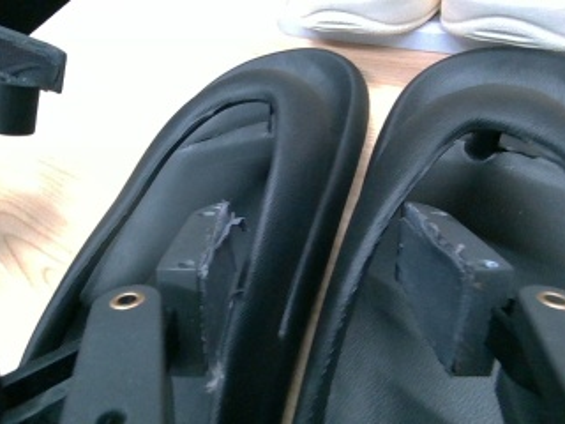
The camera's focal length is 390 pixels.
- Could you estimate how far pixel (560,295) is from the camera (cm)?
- 6.7 cm
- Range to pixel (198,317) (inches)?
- 2.8 in
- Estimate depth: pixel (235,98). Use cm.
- 18.6 cm
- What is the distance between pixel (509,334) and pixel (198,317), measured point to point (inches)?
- 2.2 in
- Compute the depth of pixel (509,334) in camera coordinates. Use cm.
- 6.7 cm
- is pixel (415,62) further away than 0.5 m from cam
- no
